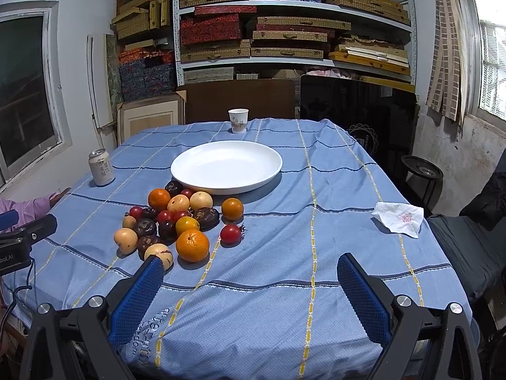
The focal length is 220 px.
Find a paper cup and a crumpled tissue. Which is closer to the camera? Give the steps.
Paper cup: pixel (238, 120), depth: about 73.8 cm
Crumpled tissue: pixel (399, 217), depth: about 31.1 cm
Comparison: 31.1 < 73.8
Answer: crumpled tissue
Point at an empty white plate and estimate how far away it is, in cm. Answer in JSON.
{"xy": [226, 167], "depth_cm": 52.3}
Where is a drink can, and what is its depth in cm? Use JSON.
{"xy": [101, 167], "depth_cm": 46.3}
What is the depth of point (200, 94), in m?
1.471
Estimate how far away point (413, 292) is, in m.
0.203
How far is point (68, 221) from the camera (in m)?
0.356
